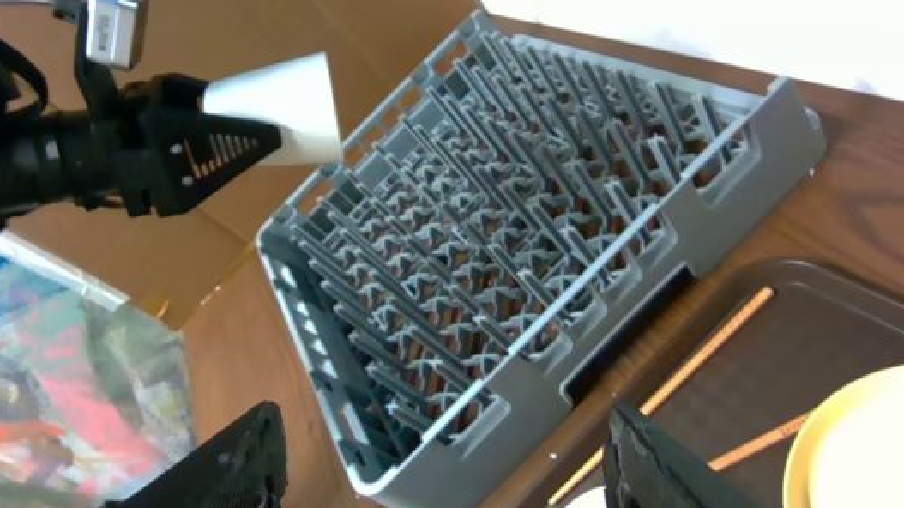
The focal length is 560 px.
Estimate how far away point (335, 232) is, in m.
0.82
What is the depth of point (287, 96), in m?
0.36
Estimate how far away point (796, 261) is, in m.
0.43
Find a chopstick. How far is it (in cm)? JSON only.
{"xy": [700, 362], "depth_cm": 42.9}
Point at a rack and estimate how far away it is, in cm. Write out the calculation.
Position in the image: (546, 251)
Opposite edges: (323, 410), (663, 70)
Span in the image = √((663 - 323)² + (410 - 70)²) = 481 px
Actual span ≈ 49.3 cm
Depth = focal length · actual span / span in the image = 560 · 49.3 / 481 = 57.4 cm
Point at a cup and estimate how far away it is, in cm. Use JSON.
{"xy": [287, 105], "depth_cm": 35.8}
